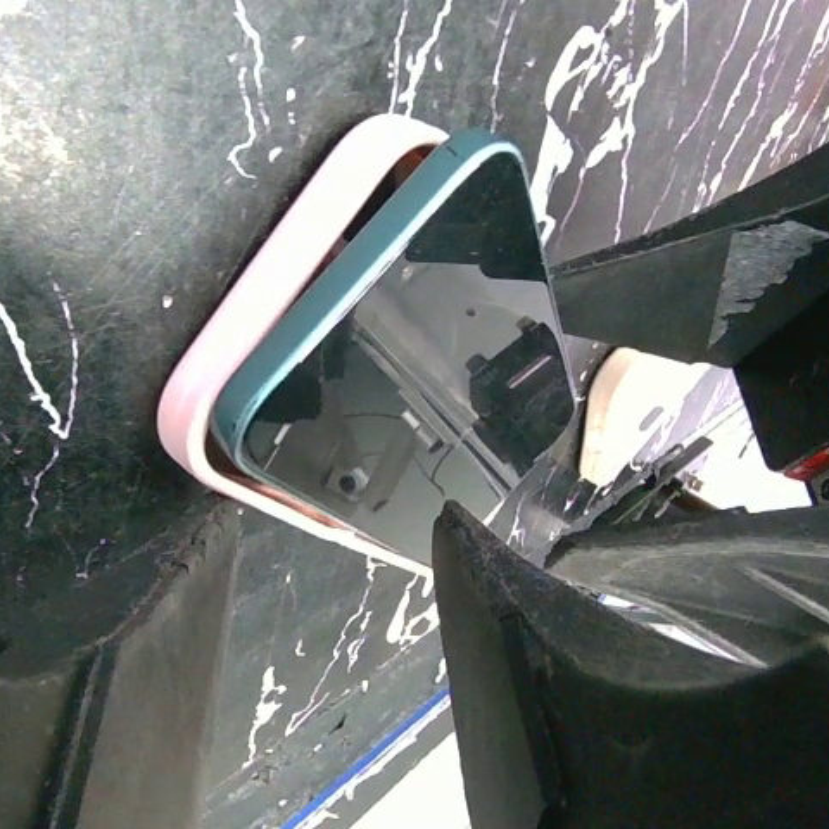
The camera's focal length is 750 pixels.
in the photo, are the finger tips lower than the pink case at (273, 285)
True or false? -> True.
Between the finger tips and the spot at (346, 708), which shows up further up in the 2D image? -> The finger tips.
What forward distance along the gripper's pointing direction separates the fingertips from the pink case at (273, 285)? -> 1.3 cm.
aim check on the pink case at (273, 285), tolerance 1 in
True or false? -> False.
